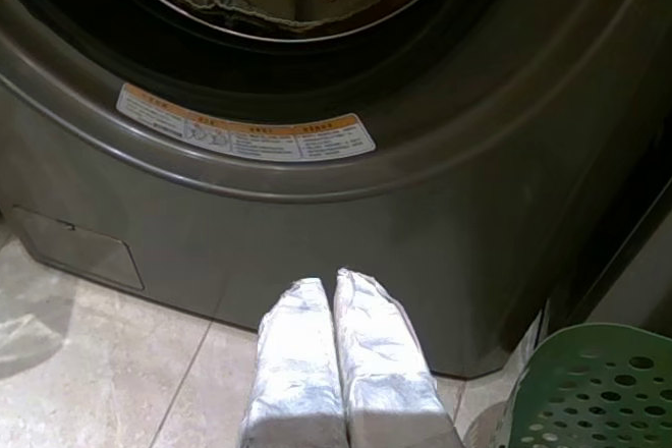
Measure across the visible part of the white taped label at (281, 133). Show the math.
Real size ≈ 24.2 cm
Endpoints: (120, 112), (375, 146)
Size in pixels = sqrt((375 - 120)^2 + (146 - 112)^2) = 257 px
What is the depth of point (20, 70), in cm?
59.3
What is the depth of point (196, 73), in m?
0.573
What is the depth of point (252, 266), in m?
0.715
